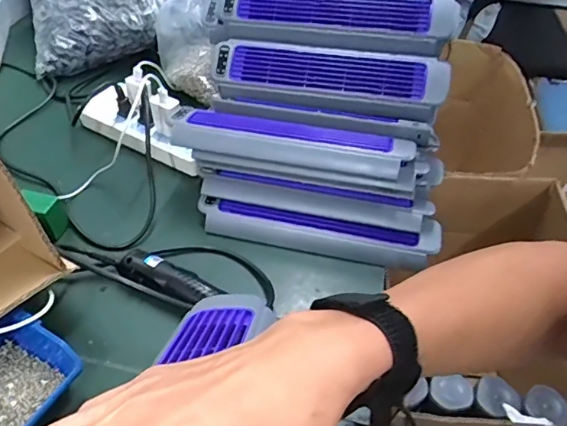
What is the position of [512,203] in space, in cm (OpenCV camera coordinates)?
(49.8, -2.0, 108.2)

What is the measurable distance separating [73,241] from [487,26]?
1.449 m

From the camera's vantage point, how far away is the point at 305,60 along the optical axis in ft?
2.104

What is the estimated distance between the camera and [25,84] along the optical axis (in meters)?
0.870

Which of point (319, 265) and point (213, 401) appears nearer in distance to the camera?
point (213, 401)

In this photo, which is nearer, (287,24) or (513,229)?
(287,24)

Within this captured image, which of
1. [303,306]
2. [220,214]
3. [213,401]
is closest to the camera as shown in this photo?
[213,401]

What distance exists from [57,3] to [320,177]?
0.579 metres

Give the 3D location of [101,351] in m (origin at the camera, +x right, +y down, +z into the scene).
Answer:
(-0.192, 0.146, 0.525)

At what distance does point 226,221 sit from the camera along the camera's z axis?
24.69 inches

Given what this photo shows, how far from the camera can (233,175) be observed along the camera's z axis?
62.4cm

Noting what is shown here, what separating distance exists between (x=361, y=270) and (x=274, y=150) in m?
0.181

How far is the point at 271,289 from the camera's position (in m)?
0.581

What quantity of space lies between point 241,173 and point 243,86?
0.123m

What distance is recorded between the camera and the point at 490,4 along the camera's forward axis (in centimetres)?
145.2

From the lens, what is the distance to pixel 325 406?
8.34 inches

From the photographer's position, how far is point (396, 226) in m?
0.604

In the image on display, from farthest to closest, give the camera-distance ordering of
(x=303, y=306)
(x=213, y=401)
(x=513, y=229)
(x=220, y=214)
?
1. (x=513, y=229)
2. (x=220, y=214)
3. (x=303, y=306)
4. (x=213, y=401)

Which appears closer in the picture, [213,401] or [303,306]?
[213,401]

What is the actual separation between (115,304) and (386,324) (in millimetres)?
407

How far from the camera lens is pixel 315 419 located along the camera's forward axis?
20.8 cm

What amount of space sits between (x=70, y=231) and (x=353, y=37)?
0.445m

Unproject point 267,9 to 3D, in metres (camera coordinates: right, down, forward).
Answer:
(-0.022, -0.276, 0.666)
